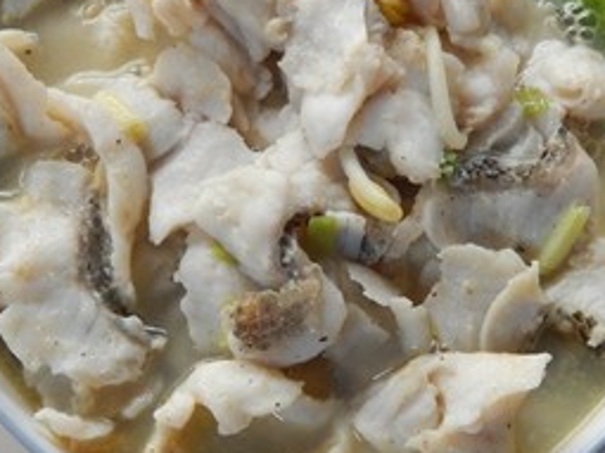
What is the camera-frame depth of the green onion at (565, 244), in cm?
22.2
